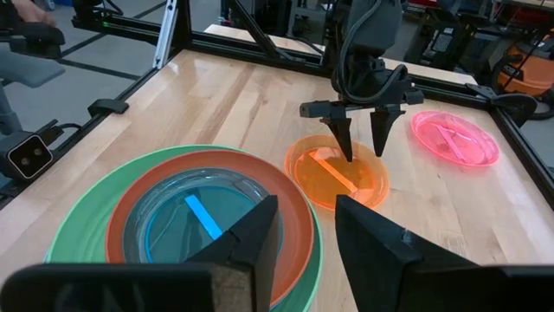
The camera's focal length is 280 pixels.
> Would you say the cyan plate near [195, 220] is left or right of the gripper?
Left
> From where this photo was taken, how far away is the cyan plate near [195, 220]?
Approx. 30.3 cm
> Where does the cyan plate near [195, 220] lie vertically with respect to the gripper's line of approach, according to the wrist camera?
Down by 11.4 cm
